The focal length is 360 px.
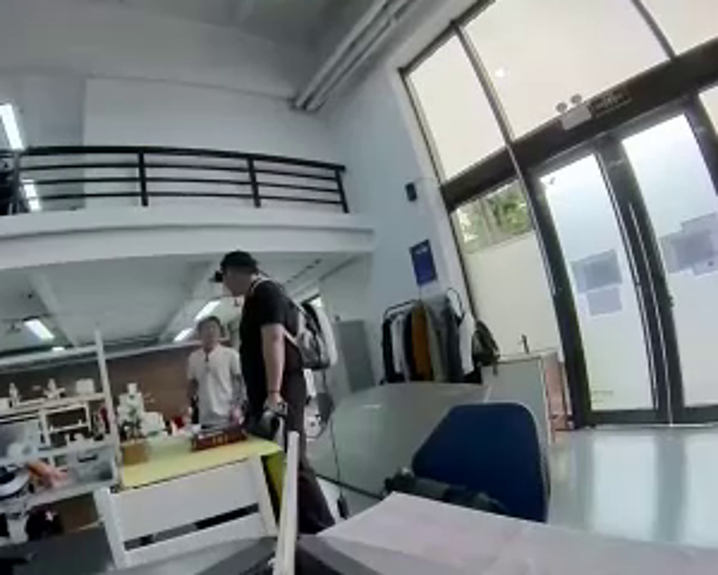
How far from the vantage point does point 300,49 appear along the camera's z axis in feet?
17.395

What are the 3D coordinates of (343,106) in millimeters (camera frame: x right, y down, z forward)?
(-163, -2567, 5070)

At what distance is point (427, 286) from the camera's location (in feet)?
13.431

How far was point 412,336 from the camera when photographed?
3.676 meters

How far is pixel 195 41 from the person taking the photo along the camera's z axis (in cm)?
430.1

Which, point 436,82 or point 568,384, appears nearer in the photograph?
point 568,384

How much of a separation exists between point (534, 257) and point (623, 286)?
0.860m

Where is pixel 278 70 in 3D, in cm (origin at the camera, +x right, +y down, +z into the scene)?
(-104.7, -317.4, 496.3)

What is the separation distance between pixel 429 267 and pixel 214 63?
3.854m

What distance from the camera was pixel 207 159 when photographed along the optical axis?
12.988 ft

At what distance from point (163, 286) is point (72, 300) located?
4.313 feet

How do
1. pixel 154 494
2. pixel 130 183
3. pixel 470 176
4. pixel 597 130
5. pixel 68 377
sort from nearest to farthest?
pixel 154 494
pixel 597 130
pixel 130 183
pixel 470 176
pixel 68 377

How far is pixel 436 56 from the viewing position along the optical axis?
4260 mm

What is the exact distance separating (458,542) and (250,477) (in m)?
0.486

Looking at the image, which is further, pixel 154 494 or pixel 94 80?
pixel 94 80

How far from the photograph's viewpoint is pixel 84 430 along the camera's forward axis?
232.18 inches

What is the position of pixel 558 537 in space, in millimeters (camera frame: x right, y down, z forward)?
(278, 310, 386)

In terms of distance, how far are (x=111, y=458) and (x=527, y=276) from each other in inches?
167.32

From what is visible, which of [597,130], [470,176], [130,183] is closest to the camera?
[597,130]

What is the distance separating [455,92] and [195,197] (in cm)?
315.9

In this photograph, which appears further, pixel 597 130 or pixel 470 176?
pixel 470 176

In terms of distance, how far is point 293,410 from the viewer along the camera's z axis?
170.4cm

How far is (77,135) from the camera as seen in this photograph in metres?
4.231
